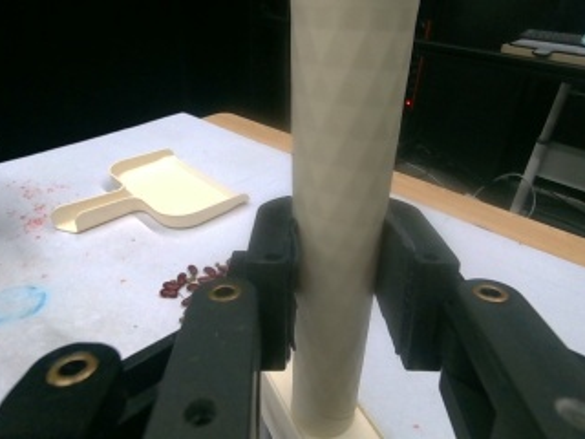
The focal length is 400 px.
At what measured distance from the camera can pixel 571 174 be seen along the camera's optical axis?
147.3 centimetres

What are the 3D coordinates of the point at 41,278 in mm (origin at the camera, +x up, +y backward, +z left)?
(-53, -359, 225)

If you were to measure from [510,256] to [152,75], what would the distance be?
1.276m

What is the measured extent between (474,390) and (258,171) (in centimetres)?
49.8

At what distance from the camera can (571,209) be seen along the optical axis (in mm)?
1773

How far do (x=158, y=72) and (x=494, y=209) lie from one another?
120.4cm

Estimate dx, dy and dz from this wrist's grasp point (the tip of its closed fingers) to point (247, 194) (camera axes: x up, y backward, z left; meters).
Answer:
(0.036, -0.365, 0.065)

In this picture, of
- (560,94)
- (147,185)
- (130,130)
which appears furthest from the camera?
(560,94)

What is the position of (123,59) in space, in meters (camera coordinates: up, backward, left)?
(0.497, -1.240, 0.524)

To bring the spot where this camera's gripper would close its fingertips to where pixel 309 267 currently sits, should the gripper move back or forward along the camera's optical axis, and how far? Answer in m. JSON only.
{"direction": "back", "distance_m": 0.019}

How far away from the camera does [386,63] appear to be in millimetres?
72

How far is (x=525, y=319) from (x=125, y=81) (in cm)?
140.7

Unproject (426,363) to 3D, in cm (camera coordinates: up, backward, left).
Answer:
(-2.9, -8.0, -2.7)

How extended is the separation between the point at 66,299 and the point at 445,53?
1.064 metres

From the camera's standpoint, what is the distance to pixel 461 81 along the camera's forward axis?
1.738 m

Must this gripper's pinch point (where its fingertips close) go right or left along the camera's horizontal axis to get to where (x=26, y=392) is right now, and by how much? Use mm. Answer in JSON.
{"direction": "left", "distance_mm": 48}

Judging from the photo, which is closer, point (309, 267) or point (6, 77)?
point (309, 267)

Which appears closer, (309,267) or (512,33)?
(309,267)

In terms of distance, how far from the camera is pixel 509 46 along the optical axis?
1088 mm

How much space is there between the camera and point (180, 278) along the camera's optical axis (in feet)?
1.190

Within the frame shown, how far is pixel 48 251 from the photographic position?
1.288 feet

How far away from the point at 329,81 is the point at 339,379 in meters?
0.085

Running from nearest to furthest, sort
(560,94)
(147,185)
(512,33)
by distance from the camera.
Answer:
1. (147,185)
2. (560,94)
3. (512,33)

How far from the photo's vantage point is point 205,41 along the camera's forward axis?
1459 millimetres

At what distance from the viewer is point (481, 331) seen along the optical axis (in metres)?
0.061

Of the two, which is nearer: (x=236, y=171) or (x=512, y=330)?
(x=512, y=330)

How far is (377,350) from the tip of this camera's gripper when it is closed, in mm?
219
